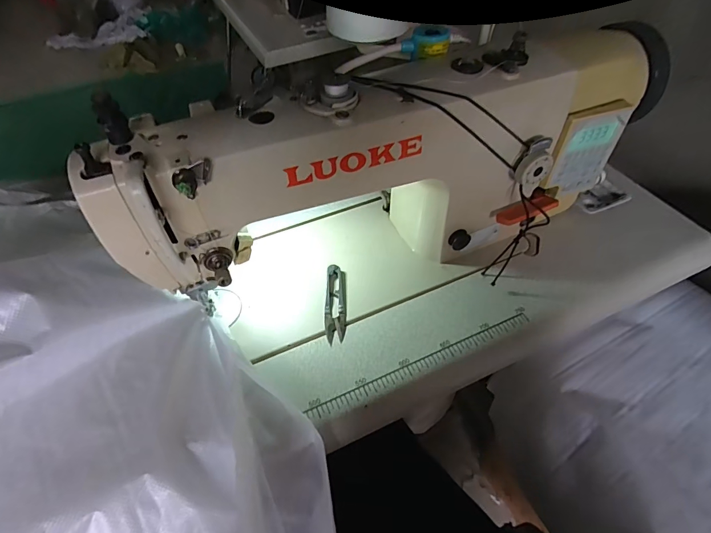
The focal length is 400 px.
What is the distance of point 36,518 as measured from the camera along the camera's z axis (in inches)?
11.77

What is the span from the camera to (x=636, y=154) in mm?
820

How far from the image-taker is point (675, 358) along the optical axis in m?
0.615

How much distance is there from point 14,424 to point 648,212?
75.2 cm

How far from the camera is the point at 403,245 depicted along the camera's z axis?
0.544 m

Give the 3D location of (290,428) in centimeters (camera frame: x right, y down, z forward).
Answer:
(-6.3, 15.5, 37.9)

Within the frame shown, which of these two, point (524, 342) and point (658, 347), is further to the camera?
point (658, 347)

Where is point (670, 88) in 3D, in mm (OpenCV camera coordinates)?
(585, -330, 735)

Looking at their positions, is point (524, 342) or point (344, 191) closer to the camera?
point (344, 191)

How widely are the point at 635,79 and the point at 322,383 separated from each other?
471mm

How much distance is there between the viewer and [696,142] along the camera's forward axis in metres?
0.726

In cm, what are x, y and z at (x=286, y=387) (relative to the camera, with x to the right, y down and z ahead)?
(-7.0, 12.3, 40.2)

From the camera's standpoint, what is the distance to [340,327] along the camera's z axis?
45.0 cm

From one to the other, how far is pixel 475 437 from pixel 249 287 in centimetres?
87.9

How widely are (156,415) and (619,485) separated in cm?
56.8

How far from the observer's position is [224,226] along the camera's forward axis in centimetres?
34.3

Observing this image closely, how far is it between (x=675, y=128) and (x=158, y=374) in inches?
37.27

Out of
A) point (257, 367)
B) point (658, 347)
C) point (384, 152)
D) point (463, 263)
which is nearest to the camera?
point (384, 152)

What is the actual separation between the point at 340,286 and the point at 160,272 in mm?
200

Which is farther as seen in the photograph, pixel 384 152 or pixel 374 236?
pixel 374 236

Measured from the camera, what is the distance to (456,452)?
3.388ft

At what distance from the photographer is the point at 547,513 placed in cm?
56.4

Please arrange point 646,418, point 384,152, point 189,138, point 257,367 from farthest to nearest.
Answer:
1. point 646,418
2. point 257,367
3. point 384,152
4. point 189,138
